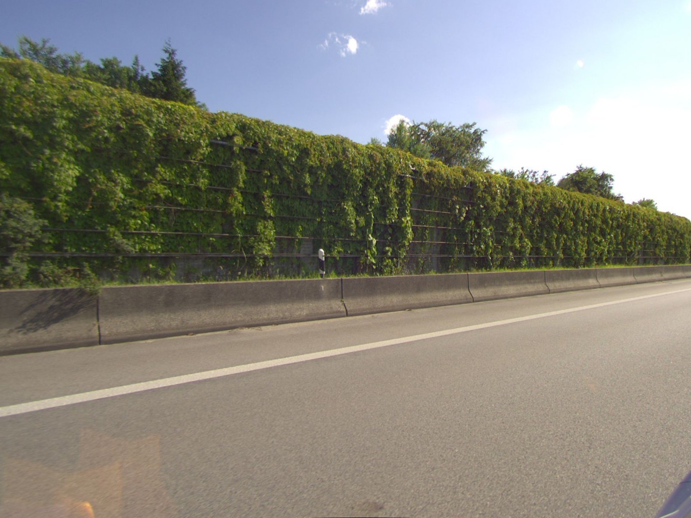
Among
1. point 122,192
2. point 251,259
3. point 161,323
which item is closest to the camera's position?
point 161,323

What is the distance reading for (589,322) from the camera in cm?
917

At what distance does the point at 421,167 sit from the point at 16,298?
439 inches

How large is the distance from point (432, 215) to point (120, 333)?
10484 mm

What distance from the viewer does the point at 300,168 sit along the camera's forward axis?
37.1 ft

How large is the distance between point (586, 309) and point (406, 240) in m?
5.41

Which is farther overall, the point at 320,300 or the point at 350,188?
the point at 350,188

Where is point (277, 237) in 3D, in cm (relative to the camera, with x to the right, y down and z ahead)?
(-176, -54, 1130)

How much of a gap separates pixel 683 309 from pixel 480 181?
7432mm

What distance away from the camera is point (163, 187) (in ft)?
30.5

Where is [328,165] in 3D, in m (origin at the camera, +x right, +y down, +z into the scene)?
(-0.44, -2.46, 11.69)

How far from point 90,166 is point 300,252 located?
5.17m

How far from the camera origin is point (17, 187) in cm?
783

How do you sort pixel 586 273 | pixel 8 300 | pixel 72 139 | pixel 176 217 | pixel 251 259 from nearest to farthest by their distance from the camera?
1. pixel 8 300
2. pixel 72 139
3. pixel 176 217
4. pixel 251 259
5. pixel 586 273

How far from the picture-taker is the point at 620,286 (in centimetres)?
1964

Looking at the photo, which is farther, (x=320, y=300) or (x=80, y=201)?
(x=320, y=300)

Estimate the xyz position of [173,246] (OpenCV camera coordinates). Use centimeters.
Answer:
(-376, -26, 958)

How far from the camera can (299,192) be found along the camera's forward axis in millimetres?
11413

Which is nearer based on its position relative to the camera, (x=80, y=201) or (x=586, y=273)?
(x=80, y=201)

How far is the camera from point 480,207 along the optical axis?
16158mm

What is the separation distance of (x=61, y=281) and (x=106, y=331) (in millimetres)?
1920

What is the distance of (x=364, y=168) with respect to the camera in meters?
12.4

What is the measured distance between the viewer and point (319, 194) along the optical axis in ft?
37.9
